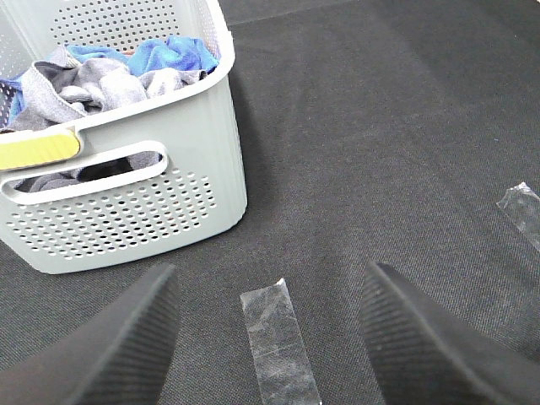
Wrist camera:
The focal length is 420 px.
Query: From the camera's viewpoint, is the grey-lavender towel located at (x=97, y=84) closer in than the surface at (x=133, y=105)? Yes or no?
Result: no
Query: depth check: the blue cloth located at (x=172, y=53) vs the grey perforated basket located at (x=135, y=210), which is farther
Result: Of the pair the blue cloth located at (x=172, y=53) and the grey perforated basket located at (x=135, y=210), the one farther out is the blue cloth.
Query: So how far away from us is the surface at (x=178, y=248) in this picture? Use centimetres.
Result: The range from the camera to the surface at (x=178, y=248) is 42.8 centimetres.
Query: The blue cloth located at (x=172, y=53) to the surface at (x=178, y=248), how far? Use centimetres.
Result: Measured point to point, the blue cloth located at (x=172, y=53) and the surface at (x=178, y=248) are 23.4 centimetres apart.
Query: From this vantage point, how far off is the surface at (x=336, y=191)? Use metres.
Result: The depth of the surface at (x=336, y=191) is 0.457 metres.
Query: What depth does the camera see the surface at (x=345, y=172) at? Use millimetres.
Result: The distance from the camera to the surface at (x=345, y=172) is 473 millimetres.
